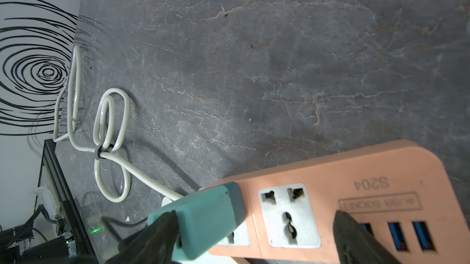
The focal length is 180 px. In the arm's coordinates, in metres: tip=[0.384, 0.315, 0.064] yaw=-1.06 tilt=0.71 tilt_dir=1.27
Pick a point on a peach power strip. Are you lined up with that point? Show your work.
Peach power strip: at (311, 176)
Going straight down, the gripper lands at: (278, 203)
Gap right in the image ≈ 0.021 m
Gap up in the image ≈ 0.018 m
Image right, in the arm's axes = (cos(yaw), sin(yaw)) = (cos(-1.06), sin(-1.06)) = (0.489, -0.872)
Image up, in the arm's axes = (-sin(yaw), cos(yaw)) = (0.872, 0.489)
Move = gap right · image right + gap up · image up = 0.021 · (0.489, -0.872) + 0.018 · (0.872, 0.489) = (0.026, -0.010) m
Goal = tip + move = (0.384, 0.315) + (0.026, -0.010) = (0.410, 0.305) m
Length of the move = √(0.026² + (-0.010)²) = 0.028 m
Lined up (within 0.02 m)? 0.028 ≥ 0.02, so no
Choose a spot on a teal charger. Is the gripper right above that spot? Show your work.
Teal charger: at (209, 220)
Going straight down, the gripper lands at: (278, 203)
Gap right in the image ≈ -0.028 m
Gap up in the image ≈ -0.005 m
Image right, in the arm's axes = (cos(yaw), sin(yaw)) = (cos(-1.06), sin(-1.06)) = (0.489, -0.872)
Image up, in the arm's axes = (-sin(yaw), cos(yaw)) = (0.872, 0.489)
Move = gap right · image right + gap up · image up = -0.028 · (0.489, -0.872) + (-0.005) · (0.872, 0.489) = (-0.018, 0.022) m
Goal = tip + move = (0.384, 0.315) + (-0.018, 0.022) = (0.366, 0.337) m
Length of the move = √((-0.018)² + 0.022²) = 0.028 m
Lined up (within 0.02 m)? 0.028 ≥ 0.02, so no
